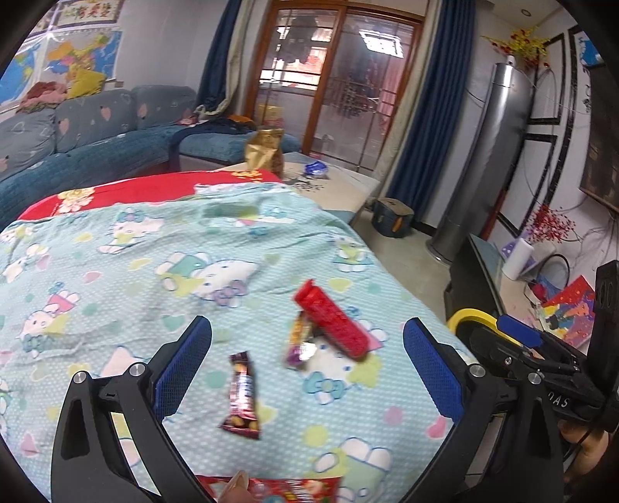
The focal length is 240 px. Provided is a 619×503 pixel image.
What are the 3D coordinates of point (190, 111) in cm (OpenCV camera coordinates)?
(-140.1, -171.5, 222.1)

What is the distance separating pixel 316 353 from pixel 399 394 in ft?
0.325

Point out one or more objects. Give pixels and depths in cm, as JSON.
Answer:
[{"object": "patterned blanket", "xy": [115, 271], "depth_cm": 23.4}, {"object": "small crumpled wrapper", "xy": [299, 341], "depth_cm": 22.4}, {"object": "red tube", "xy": [331, 321], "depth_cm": 22.2}, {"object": "dark candy wrapper", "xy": [241, 397], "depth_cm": 16.4}]

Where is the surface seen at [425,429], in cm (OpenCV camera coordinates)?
(11.6, 17.3, 16.5)

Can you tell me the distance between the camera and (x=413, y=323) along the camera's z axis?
102mm

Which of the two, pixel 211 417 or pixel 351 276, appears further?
pixel 351 276

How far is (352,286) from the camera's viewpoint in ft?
1.089

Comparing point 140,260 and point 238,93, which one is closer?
point 140,260

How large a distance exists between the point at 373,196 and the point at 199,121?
77.10 inches

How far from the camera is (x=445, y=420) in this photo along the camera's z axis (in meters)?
0.172

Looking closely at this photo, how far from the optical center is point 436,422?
0.561ft

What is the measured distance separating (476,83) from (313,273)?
91.47 inches

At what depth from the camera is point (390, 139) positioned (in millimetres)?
1774

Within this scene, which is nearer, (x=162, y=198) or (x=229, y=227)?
(x=229, y=227)

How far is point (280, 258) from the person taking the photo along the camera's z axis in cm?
33.9

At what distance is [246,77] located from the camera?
81.33 inches

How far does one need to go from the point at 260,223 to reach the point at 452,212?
5.811 ft

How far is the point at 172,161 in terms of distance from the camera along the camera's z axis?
1707 millimetres
